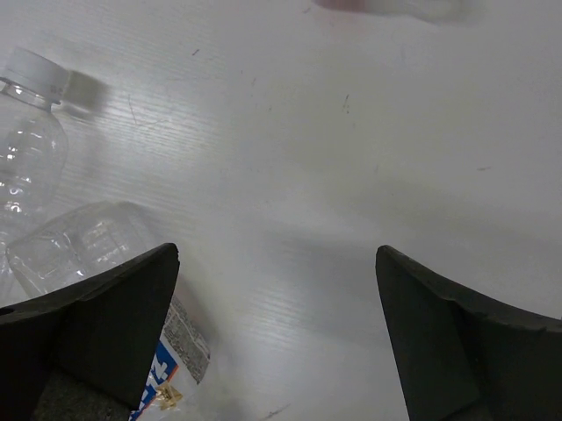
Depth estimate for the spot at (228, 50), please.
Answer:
24.9 cm
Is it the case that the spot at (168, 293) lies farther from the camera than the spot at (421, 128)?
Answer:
no
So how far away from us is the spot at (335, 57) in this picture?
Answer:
25.5 cm
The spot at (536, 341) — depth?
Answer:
5.1 cm
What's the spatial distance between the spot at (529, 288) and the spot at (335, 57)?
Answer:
24.9 cm
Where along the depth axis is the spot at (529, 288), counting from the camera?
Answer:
28.8 cm
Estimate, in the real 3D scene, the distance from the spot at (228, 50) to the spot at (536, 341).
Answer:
25.3 cm
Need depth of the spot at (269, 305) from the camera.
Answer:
27.5 cm
